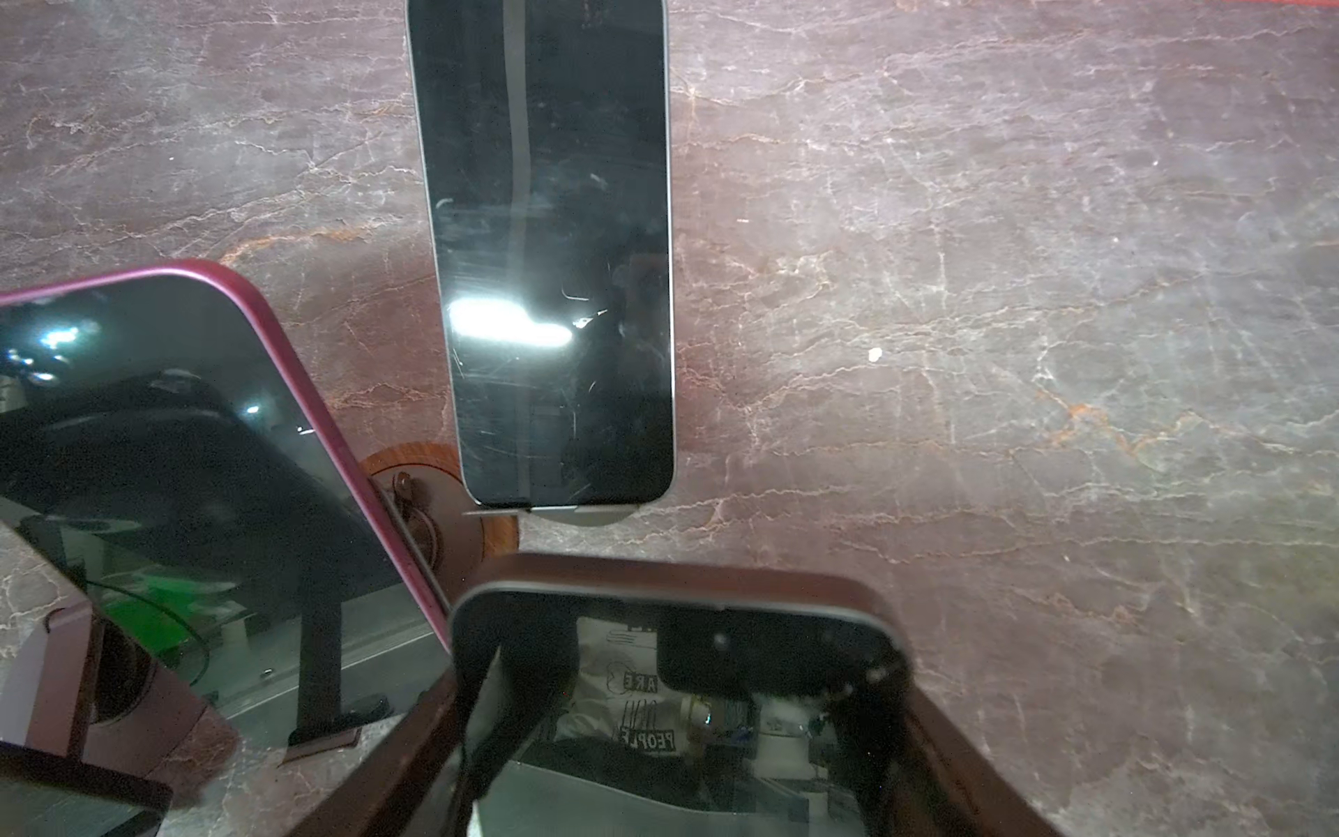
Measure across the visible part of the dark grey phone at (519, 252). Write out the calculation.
Physical span ≈ 6.9 cm
Opposite edges: (436, 255), (669, 247)
Span in pixels = √((669 − 436)² + (255 − 247)²) = 233 px
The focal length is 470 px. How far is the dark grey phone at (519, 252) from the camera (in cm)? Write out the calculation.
Distance from the camera = focal length × physical span ÷ span in pixels = 470 × 6.9 ÷ 233 = 13.9 cm
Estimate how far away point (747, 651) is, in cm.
6.7
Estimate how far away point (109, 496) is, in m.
0.11
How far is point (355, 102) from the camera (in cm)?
30.1
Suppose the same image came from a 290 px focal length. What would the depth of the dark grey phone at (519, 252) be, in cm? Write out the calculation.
Distance from the camera = focal length × physical span ÷ span in pixels = 290 × 6.9 ÷ 233 = 8.6 cm
